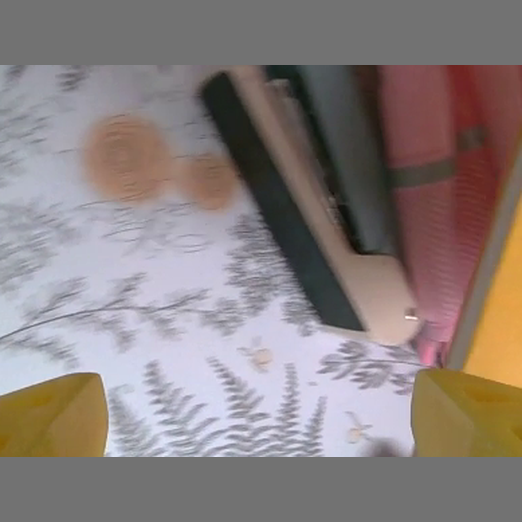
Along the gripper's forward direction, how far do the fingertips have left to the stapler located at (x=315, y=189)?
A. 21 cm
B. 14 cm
B
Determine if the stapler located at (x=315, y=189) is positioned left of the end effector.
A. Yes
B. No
B
